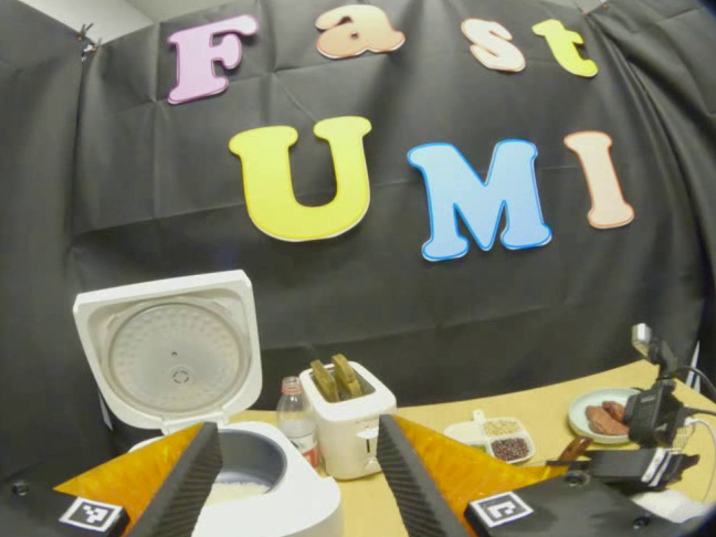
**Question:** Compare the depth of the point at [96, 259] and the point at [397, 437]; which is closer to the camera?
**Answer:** the point at [397, 437]

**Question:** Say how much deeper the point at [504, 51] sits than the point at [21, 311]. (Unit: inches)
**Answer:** 11.0 in

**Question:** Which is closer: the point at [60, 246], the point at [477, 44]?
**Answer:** the point at [60, 246]

